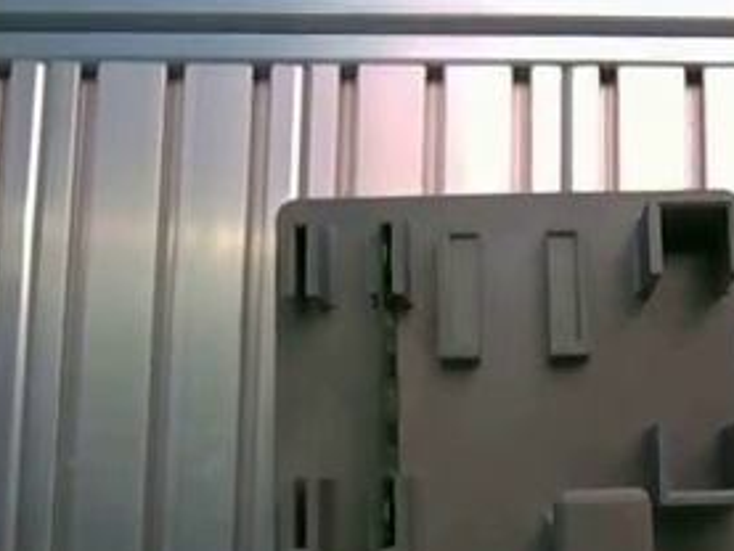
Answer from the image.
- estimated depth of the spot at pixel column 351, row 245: 0.47 m.
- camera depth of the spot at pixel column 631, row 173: 0.47 m.
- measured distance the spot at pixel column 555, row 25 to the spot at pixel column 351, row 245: 0.14 m.
